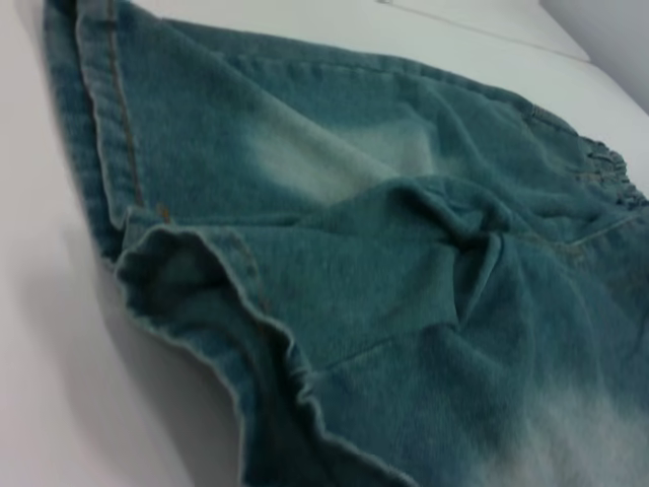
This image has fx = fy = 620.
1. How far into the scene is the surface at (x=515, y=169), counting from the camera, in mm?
459 millimetres
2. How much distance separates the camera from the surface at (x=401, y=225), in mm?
316 millimetres
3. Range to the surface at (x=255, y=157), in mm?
316 millimetres
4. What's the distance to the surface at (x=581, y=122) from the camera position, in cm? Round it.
66 centimetres
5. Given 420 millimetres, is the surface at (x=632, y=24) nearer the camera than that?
no
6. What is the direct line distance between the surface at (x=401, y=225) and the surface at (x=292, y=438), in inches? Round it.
5 inches
